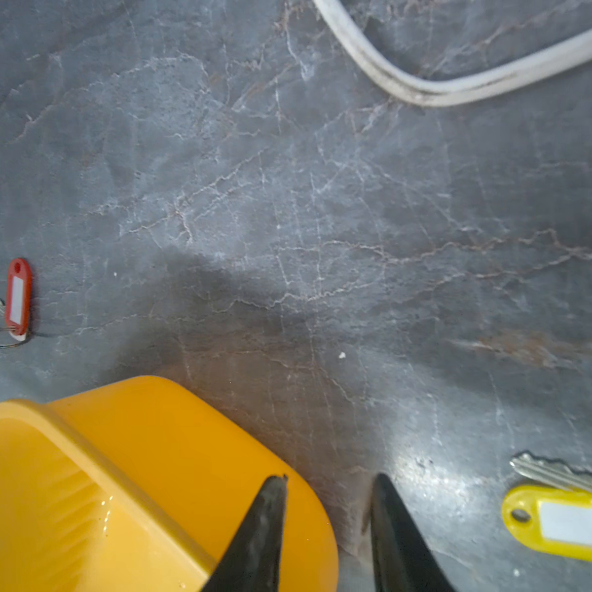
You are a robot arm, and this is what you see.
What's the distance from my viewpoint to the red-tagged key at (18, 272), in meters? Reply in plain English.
The camera sees the red-tagged key at (18, 272) at a depth of 0.218 meters.
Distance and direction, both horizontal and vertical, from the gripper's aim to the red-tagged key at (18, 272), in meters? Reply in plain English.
The in-plane displacement between the gripper axis and the red-tagged key at (18, 272) amounts to 0.205 meters left and 0.002 meters up.
